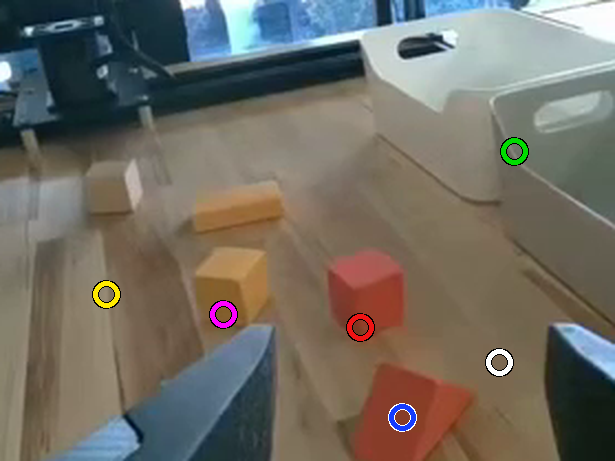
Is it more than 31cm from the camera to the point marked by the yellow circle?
yes
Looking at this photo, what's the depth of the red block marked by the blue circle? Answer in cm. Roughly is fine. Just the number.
29
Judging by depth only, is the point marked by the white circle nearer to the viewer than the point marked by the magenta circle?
yes
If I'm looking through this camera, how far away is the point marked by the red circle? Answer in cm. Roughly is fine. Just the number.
36
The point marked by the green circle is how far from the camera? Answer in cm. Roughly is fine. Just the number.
39
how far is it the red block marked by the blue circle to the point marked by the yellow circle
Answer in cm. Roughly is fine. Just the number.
22
